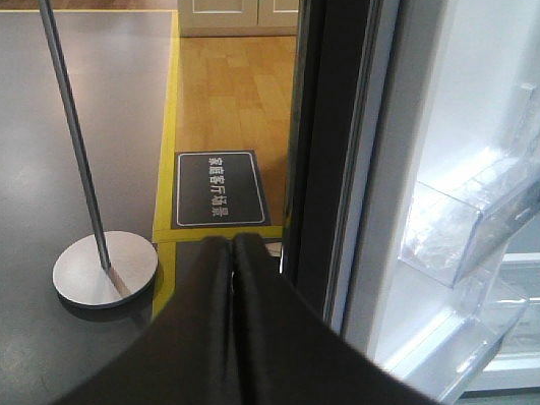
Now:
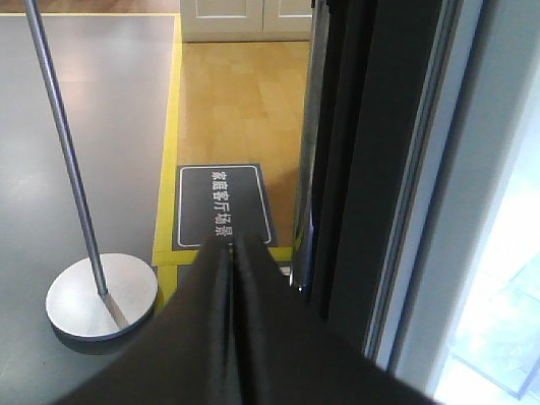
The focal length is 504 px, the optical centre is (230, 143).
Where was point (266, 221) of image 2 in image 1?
[260, 202]
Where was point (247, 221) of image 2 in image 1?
[242, 202]
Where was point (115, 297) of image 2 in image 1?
[118, 270]
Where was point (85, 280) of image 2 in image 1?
[90, 255]
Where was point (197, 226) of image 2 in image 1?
[195, 207]
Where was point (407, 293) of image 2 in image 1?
[364, 207]
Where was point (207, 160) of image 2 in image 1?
[204, 147]
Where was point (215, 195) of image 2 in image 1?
[211, 179]
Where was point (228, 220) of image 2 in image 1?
[224, 201]
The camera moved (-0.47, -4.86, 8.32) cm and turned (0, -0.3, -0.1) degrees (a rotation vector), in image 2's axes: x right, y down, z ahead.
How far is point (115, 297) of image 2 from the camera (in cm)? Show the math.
In image 1: (118, 270)
Lens distortion: small
Without the rotation = (118, 270) rotated by (0, 0.3, 0.1) degrees = (121, 270)
Parallax in y = 270 − 297 = -27 px
Pixels from centre = 270 − 143 = 127 px
Depth = (focal length × move down − pixels from centre × move ahead) / parallax = (504 × (-4.86) − 127 × 8.32) / (-27) = (-2449.44 − 1056.64) / (-27) = -3506.08 / (-27) = 129.9 cm
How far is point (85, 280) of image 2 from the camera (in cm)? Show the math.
In image 1: (90, 255)
Lens distortion: small
Without the rotation = (90, 255) rotated by (0, 0.3, 0.1) degrees = (93, 255)
Parallax in y = 255 − 280 = -25 px
Pixels from centre = 255 − 143 = 112 px
Depth = (focal length × move down − pixels from centre × move ahead) / parallax = (504 × (-4.86) − 112 × 8.32) / (-25) = (-2449.44 − 931.84) / (-25) = -3381.28 / (-25) = 135.3 cm
